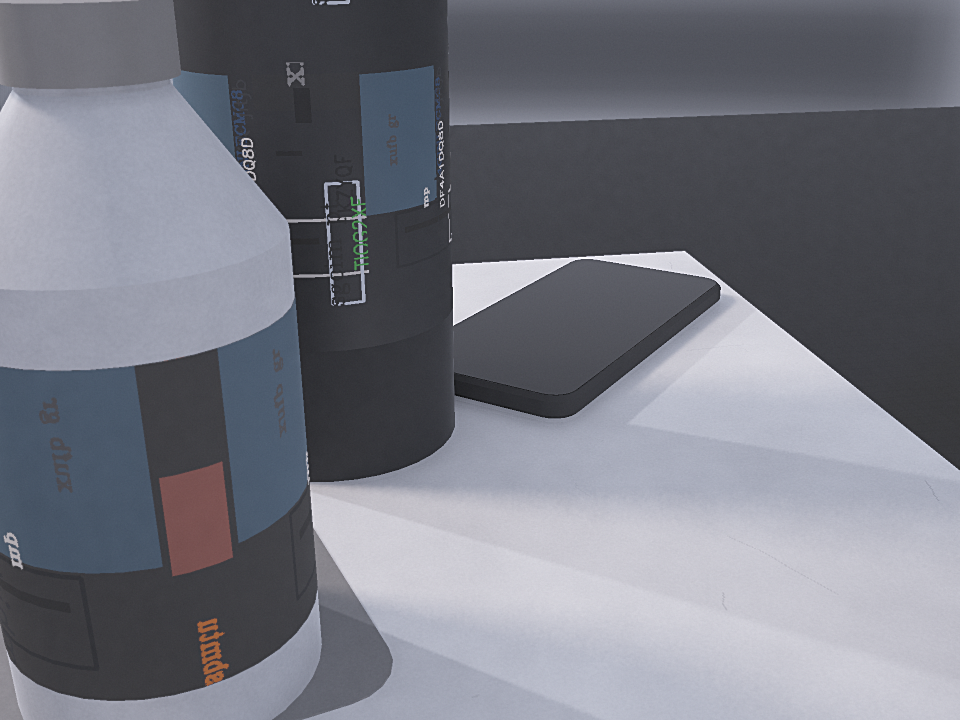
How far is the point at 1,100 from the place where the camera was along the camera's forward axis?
3.971 meters

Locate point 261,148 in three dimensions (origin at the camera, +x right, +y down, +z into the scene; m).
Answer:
(-0.055, -0.053, 0.267)

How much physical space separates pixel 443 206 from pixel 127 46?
0.447 ft

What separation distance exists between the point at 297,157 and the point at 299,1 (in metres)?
0.038

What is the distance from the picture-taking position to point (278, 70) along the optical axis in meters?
0.258

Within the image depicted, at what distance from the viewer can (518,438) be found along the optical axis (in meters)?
0.328

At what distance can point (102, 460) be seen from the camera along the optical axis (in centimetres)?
17.5

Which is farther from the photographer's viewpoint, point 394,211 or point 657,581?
point 394,211

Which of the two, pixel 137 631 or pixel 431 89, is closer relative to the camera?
pixel 137 631

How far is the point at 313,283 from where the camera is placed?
0.916ft

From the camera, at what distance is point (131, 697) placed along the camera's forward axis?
194 millimetres

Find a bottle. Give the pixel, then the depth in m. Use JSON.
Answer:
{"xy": [143, 390], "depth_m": 0.173}

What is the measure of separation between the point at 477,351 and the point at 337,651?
0.161 m

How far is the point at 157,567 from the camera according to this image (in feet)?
0.607

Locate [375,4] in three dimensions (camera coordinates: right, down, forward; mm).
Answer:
(-26, -87, 259)

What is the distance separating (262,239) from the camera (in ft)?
0.605

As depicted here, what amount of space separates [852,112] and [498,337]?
5.045 meters
